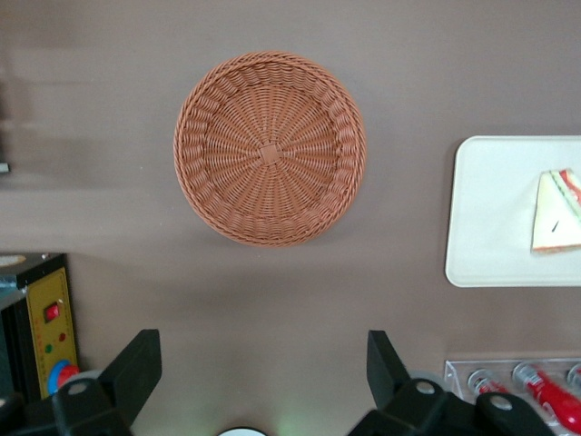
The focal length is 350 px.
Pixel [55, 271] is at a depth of 0.585 metres.
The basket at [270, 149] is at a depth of 0.576 metres.
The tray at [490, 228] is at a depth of 0.623 metres.
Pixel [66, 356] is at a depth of 0.612 metres.
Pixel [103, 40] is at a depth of 0.552 metres.
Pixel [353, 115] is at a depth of 0.528 metres.
